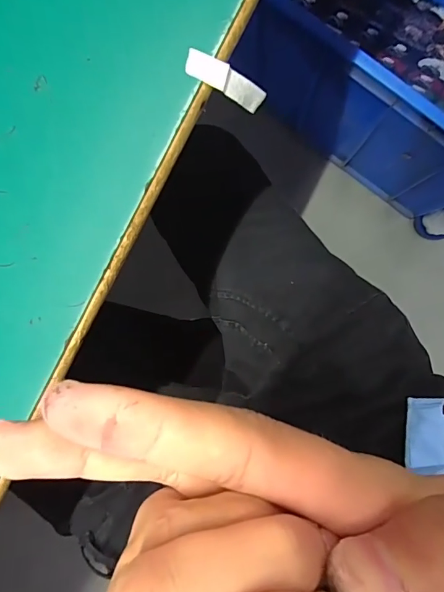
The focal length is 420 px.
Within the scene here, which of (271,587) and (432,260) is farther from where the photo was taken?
(432,260)

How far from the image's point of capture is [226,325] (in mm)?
442

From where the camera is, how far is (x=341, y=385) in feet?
1.21

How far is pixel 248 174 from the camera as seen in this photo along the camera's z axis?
42.0 cm

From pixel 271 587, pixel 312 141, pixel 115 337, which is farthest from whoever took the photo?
pixel 312 141

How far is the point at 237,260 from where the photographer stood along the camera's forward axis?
0.42m

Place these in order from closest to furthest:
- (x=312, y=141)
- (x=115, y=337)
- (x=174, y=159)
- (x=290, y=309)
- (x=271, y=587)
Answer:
1. (x=271, y=587)
2. (x=174, y=159)
3. (x=290, y=309)
4. (x=115, y=337)
5. (x=312, y=141)

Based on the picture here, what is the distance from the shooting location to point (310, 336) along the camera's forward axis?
38.6 centimetres

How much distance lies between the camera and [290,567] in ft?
0.26

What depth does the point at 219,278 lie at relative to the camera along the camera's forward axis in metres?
0.43

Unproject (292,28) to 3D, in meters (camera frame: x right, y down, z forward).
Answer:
(0.106, -0.401, 0.626)

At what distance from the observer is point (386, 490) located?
0.10 m

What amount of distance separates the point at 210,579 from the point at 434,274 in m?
1.00

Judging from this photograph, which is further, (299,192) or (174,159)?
(299,192)

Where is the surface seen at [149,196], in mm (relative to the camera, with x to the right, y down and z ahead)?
(-37, -51, 215)

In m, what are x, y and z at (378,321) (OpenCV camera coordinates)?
(0.153, 0.025, 0.408)

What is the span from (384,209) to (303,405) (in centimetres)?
68.1

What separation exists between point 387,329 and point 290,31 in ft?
1.62

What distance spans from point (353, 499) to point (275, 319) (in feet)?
1.00

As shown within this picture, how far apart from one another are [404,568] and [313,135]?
0.92m

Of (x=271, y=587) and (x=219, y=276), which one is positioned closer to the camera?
(x=271, y=587)

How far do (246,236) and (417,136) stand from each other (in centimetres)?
43.2

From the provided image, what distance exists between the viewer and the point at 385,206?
3.012 ft
